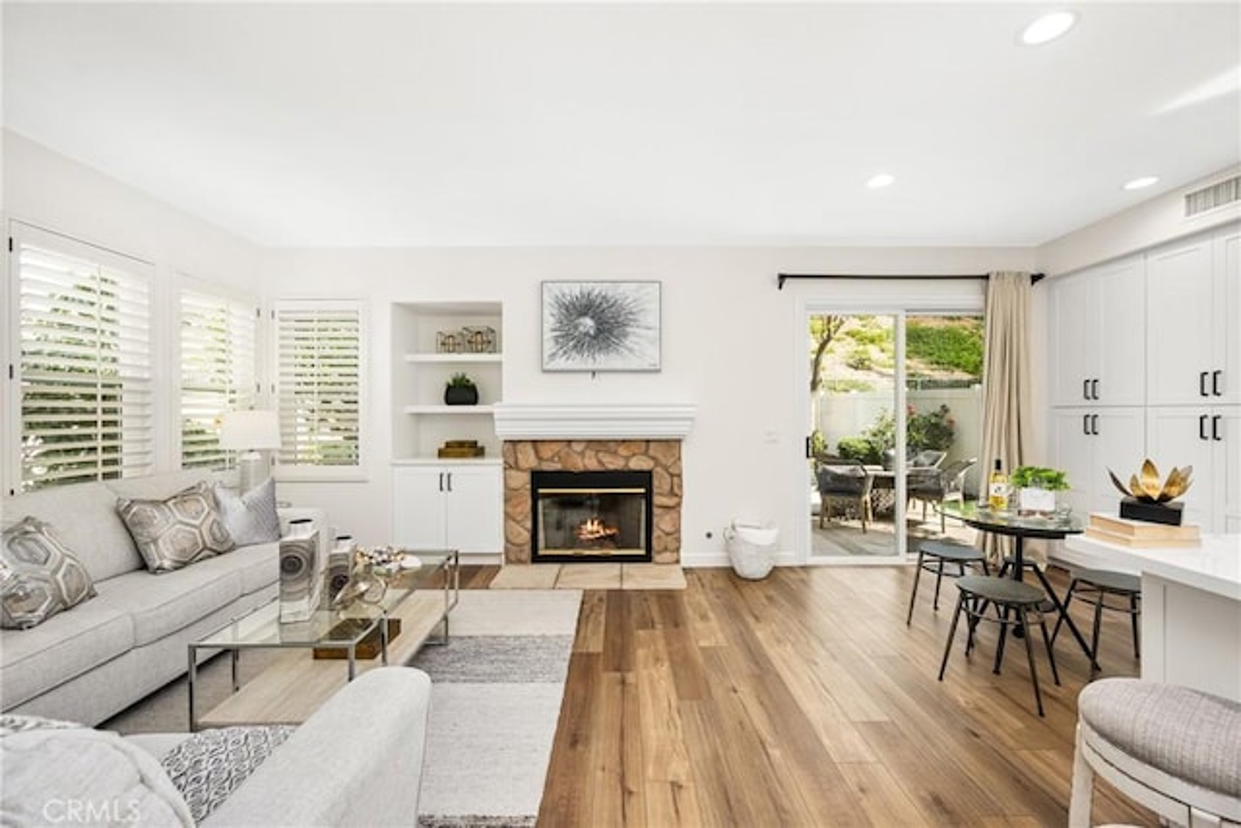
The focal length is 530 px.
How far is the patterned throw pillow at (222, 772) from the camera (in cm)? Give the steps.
Edges: (192, 816), (293, 726)
Actual size: about 27.8 cm
Size in pixels = sqrt((293 - 192)^2 + (816 - 726)^2) = 135 px
Depth = focal length * actual size / size in pixels = 530 * 27.8 / 135 = 109.1 cm
